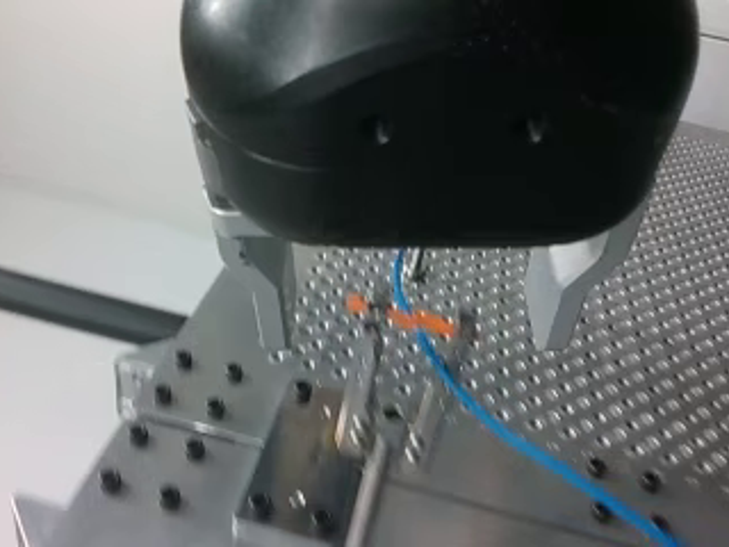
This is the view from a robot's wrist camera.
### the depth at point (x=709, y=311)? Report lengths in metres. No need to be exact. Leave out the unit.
0.55

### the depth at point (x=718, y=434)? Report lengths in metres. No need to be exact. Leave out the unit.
0.43

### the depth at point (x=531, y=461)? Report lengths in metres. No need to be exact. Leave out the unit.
0.39

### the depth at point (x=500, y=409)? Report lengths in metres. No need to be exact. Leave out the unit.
0.42

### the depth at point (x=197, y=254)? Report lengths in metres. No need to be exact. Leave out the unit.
1.69

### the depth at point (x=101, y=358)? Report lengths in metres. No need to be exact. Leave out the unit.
1.37

